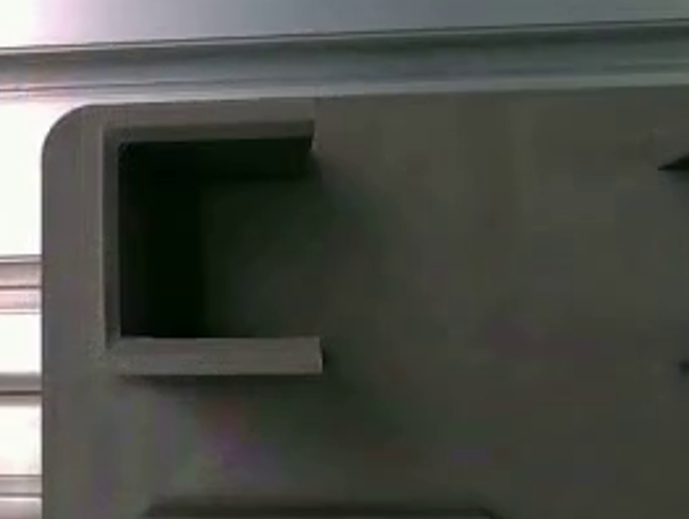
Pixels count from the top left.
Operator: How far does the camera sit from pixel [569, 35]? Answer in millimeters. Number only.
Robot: 196
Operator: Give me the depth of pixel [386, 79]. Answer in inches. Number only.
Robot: 7.6
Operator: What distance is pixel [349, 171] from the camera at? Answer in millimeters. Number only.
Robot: 184
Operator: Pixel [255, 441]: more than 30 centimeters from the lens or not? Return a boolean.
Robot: false
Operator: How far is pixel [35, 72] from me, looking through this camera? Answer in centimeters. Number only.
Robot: 18.9
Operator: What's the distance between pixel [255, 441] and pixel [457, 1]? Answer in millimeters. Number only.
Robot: 87
